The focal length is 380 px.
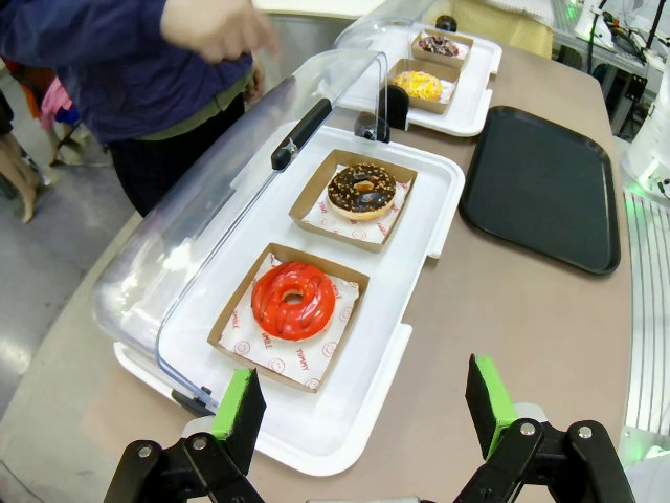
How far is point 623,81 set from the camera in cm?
131.5

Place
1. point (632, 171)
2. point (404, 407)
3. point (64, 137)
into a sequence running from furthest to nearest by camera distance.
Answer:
point (64, 137) > point (632, 171) > point (404, 407)

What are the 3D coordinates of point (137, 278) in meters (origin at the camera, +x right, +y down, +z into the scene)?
(-0.183, 0.006, 0.305)

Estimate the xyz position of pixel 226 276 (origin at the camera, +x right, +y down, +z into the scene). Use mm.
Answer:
(-146, 6, 460)

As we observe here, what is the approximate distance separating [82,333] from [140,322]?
1.50m

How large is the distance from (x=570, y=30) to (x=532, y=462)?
144.5cm

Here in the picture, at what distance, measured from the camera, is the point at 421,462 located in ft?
1.12

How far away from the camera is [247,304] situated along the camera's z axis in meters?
0.43

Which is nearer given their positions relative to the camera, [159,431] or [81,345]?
[159,431]

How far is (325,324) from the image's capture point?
0.40 meters

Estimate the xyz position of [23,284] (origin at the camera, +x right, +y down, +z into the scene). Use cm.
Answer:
(-178.0, 7.4, 157.6)

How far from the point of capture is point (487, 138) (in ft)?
1.98

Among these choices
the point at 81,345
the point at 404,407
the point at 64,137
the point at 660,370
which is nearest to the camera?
the point at 404,407

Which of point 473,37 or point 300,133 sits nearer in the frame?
point 300,133

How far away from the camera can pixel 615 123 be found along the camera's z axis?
1.49 metres

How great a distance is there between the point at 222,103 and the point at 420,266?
1.414ft

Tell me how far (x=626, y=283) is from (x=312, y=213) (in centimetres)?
47.4

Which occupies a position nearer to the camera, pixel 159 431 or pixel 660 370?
pixel 159 431

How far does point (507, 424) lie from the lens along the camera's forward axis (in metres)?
0.10

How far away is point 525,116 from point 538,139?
0.222 ft

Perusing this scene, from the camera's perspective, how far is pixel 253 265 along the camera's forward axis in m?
0.44

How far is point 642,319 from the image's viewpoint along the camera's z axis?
0.57 metres

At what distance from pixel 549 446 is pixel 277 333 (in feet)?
1.08
